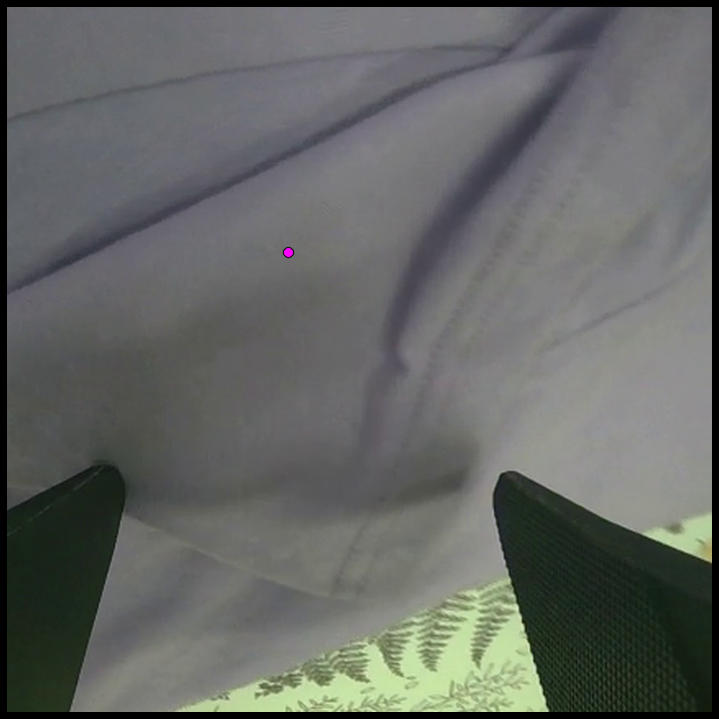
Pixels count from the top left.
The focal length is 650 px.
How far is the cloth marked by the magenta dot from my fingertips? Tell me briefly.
The cloth marked by the magenta dot is 5.3 centimetres away.
